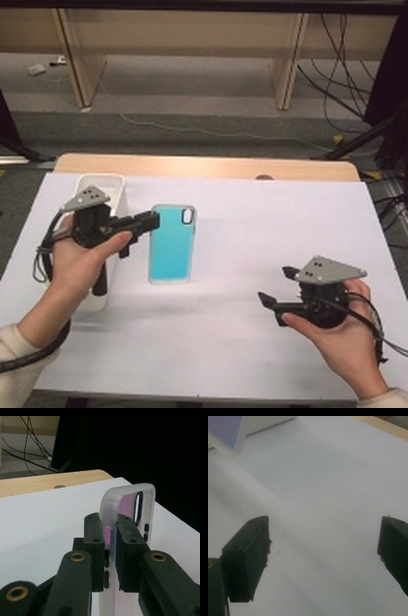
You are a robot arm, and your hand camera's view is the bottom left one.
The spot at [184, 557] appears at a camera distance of 0.41 meters.
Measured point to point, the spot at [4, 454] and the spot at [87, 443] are 1.02 meters apart.
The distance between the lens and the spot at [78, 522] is 0.39 meters.
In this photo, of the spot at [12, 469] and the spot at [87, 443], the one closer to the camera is the spot at [87, 443].
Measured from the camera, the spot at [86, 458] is 1.47 meters away.
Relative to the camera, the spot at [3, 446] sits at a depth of 1.96 meters.
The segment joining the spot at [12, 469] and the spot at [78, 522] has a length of 1.57 meters.
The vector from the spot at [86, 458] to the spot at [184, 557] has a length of 1.24 meters.
